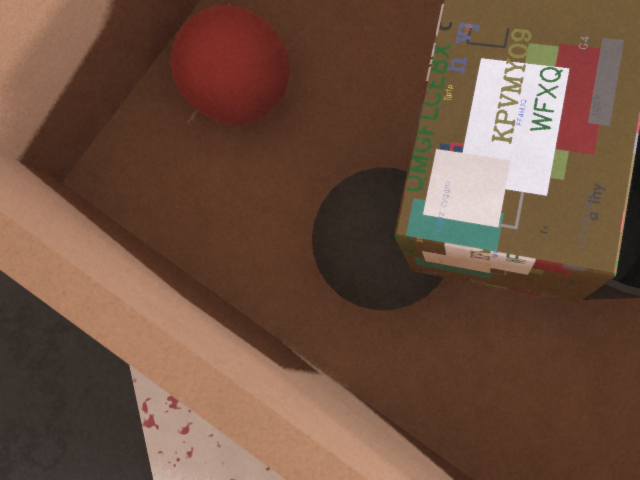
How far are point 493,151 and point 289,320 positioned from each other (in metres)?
0.190

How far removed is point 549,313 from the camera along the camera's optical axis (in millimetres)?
387

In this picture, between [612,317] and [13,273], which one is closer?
[13,273]

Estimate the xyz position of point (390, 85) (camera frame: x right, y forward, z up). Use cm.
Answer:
(4.0, 39.9, 8.7)

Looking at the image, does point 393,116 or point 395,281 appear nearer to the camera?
point 395,281

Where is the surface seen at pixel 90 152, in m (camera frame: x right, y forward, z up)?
(-0.128, 0.395, 0.049)

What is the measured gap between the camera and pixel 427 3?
0.404 metres

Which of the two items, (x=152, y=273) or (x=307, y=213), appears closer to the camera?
(x=152, y=273)

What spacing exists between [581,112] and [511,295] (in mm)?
181

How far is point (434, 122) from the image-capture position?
23.2 centimetres

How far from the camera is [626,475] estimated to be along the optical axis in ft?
1.242

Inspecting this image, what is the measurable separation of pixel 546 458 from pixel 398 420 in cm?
8.2

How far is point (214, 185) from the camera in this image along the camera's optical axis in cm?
39.3

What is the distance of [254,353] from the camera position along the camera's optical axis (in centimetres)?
25.0

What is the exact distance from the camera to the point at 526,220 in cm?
22.0

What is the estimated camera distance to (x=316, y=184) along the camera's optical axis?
39.3cm

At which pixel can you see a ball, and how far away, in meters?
(367, 243), 0.321 meters

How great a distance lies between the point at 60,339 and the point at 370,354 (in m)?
0.171
